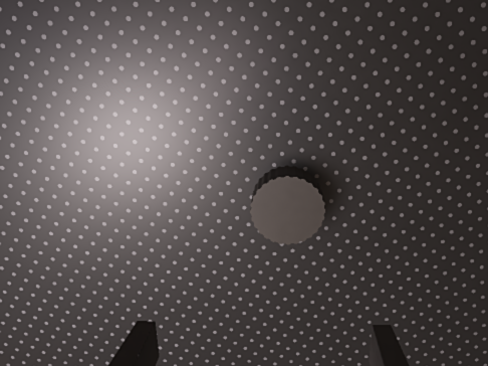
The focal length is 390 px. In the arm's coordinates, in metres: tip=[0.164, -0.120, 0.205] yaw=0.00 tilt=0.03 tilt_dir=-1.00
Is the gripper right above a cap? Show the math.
Cap: at (287, 205)
Spot straight below the gripper: (271, 208)
Gap right in the picture ≈ 0.011 m
Gap up in the picture ≈ 0.002 m
Picture right, in the arm's axes = (cos(yaw), sin(yaw)) = (cos(0.00), sin(0.00)) = (1.000, 0.000)
Picture up, in the arm's axes = (-sin(yaw), cos(yaw)) = (0.000, 1.000)
Move = gap right × picture right + gap up × picture up = 0.011 × (1.000, 0.000) + 0.002 × (0.000, 1.000) = (0.011, 0.002) m
Goal = tip + move = (0.164, -0.120) + (0.011, 0.002) = (0.175, -0.118) m
Distance to move = √(0.011² + 0.002²) = 0.011 m
Lined up (within 0.02 m)? 0.011 < 0.02, so yes
